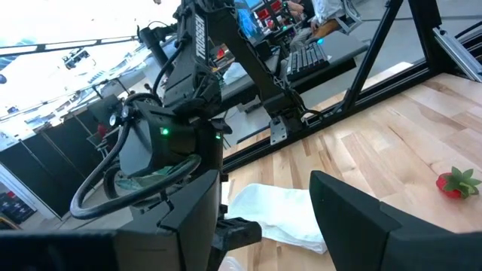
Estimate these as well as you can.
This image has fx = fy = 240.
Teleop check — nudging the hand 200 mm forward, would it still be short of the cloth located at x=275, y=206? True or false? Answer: True.
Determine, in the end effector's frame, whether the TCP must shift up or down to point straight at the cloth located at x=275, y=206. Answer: down
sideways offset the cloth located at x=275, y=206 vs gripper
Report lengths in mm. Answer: right 48
